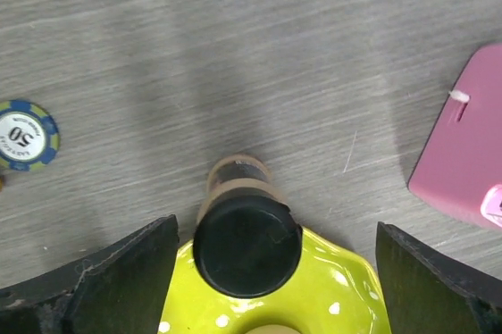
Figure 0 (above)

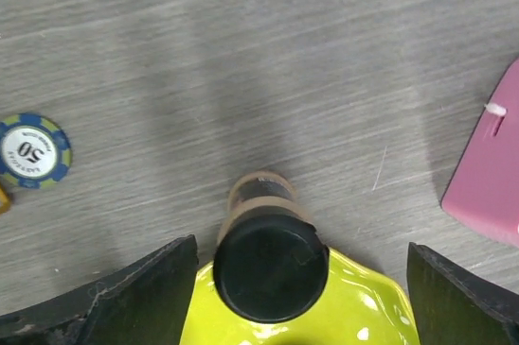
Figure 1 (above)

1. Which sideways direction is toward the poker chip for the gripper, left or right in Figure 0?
left
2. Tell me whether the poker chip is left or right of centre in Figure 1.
left
